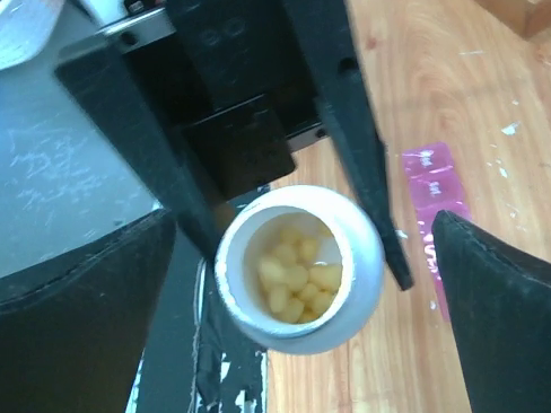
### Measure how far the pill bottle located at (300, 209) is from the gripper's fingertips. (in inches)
0.9 in

